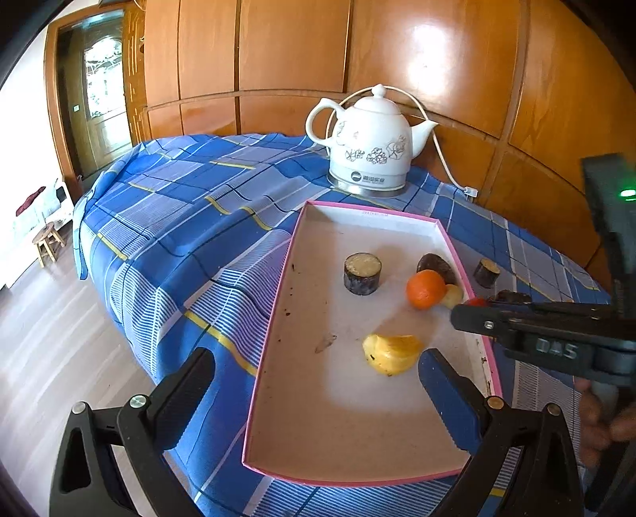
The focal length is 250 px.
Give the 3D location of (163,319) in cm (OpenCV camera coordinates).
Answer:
(-14.4, 3.9, 19.5)

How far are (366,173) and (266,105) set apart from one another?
47.1cm

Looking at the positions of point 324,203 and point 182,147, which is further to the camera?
point 182,147

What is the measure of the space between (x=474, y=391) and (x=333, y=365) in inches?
5.13

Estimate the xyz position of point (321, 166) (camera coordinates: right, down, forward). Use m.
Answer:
(0.010, -0.232, 0.475)

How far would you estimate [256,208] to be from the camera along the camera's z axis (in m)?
0.329

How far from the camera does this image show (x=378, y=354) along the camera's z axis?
6.76 inches

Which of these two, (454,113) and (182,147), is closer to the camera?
(454,113)

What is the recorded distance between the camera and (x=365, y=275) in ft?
0.734

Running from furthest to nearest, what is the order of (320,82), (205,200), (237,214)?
1. (320,82)
2. (205,200)
3. (237,214)

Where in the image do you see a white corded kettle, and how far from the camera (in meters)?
[370, 151], 0.348 meters

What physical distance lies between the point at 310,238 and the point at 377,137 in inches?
8.14

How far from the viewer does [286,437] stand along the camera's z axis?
0.144 metres

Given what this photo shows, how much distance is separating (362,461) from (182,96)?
1204 millimetres

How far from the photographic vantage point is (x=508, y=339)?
0.085m

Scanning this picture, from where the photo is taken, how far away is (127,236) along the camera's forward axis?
0.301 m

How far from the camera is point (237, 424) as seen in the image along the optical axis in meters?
0.153

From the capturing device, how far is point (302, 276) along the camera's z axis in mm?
255
